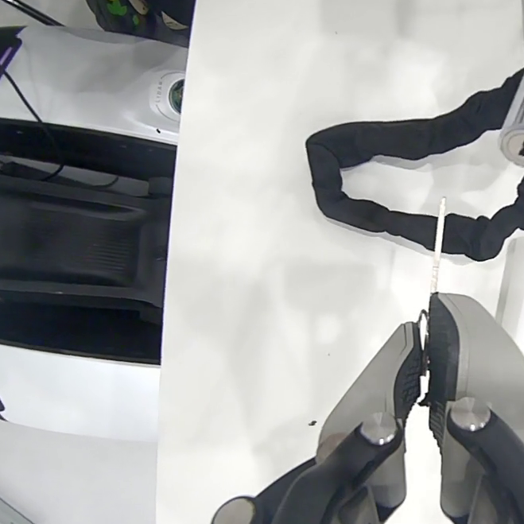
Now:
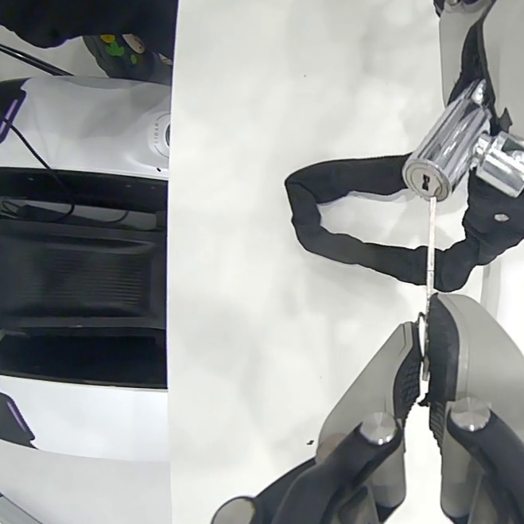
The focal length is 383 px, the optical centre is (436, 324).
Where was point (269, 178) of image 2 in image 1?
[287, 138]
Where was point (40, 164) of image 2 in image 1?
[31, 116]
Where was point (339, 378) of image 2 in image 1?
[349, 357]
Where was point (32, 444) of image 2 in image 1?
[1, 415]
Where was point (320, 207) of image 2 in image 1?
[341, 171]
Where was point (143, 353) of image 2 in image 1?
[126, 326]
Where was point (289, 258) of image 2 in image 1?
[302, 227]
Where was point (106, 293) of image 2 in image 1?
[91, 259]
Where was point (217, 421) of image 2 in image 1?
[213, 396]
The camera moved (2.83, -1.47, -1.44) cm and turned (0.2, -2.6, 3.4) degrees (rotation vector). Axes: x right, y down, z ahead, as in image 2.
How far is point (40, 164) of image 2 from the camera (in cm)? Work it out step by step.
In image 1: (31, 116)
Lens distortion: too large to triangulate
Estimated depth ≈ 49.0 cm
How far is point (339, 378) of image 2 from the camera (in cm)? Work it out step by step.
In image 1: (349, 357)
Lens distortion: small
Corrected for the turn = (349, 357) rotated by (-0.2, 2.6, -3.4) degrees = (369, 363)
Shift in x = 369 - 339 = 30 px
Pixels from centre = 369 - 436 = -67 px
Depth = (focal length × move right - pixels from centre × move ahead) / shift = (383 × 2.83 - (-67) × (-1.44)) / 30 = (1083.89 - 96.48) / 30 = 987.41 / 30 = 32.9 cm
